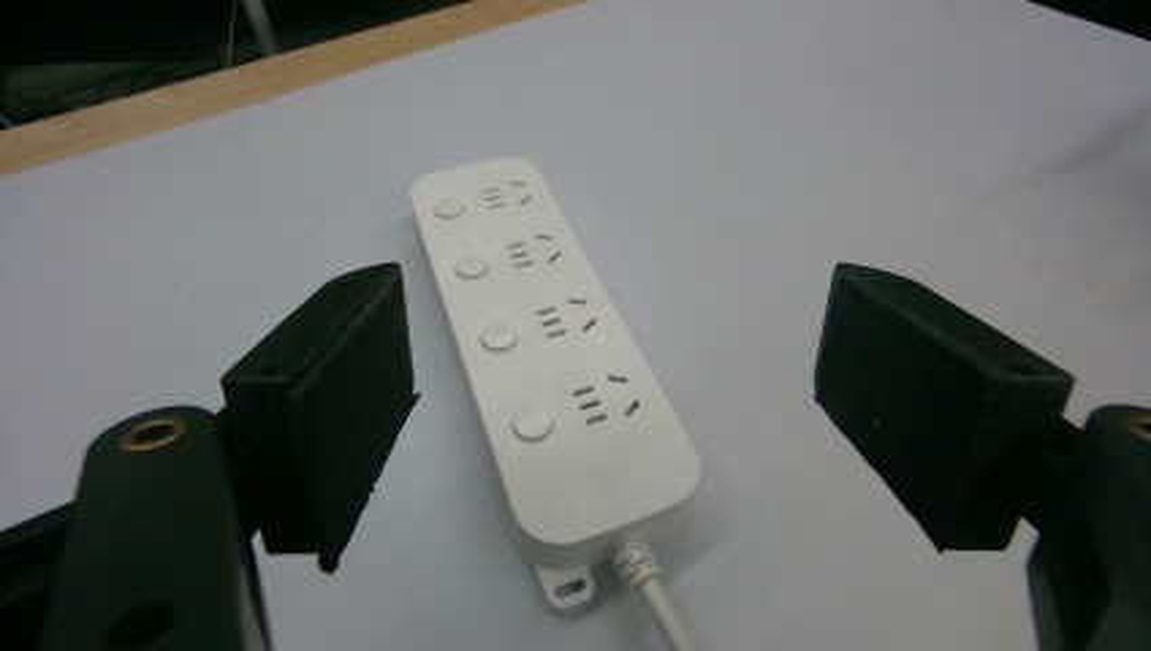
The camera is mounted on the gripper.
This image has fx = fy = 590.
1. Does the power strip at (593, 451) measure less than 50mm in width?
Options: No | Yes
No
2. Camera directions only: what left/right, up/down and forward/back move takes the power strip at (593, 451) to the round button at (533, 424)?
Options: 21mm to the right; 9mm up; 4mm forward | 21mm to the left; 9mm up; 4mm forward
21mm to the left; 9mm up; 4mm forward
